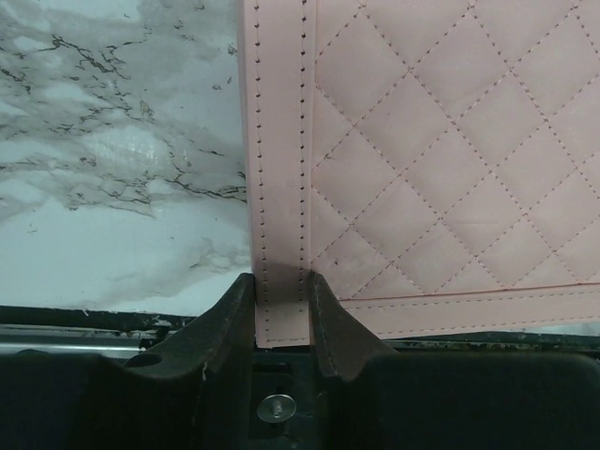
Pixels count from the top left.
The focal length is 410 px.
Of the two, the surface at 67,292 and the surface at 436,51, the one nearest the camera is the surface at 436,51.
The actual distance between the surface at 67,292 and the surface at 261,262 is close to 175 millimetres.
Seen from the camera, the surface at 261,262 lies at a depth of 139 millimetres.
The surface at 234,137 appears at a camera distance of 225 millimetres.
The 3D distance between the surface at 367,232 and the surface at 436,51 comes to 61 millimetres.
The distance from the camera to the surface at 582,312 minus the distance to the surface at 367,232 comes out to 27 millimetres.
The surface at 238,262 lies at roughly 258 millimetres from the camera.
